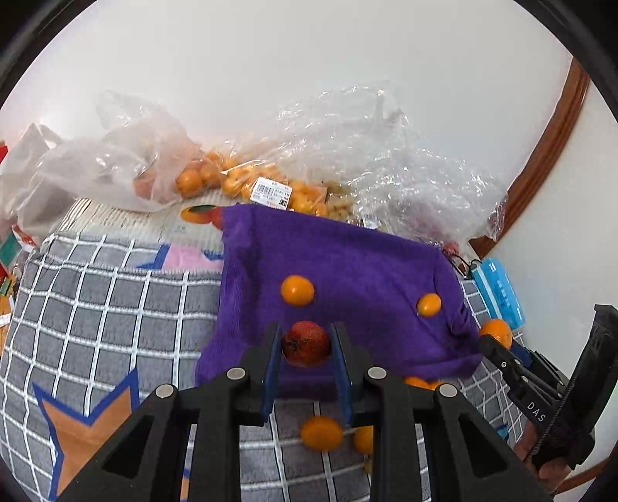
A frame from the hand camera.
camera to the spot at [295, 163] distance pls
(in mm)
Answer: ~323 mm.
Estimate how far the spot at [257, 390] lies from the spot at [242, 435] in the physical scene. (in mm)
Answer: ~131 mm.
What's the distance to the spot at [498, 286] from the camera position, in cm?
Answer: ~34.8 cm.
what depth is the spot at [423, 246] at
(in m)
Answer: ~0.364 m.
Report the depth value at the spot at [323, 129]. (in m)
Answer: ~0.298 m.
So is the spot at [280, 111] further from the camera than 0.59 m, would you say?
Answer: No.
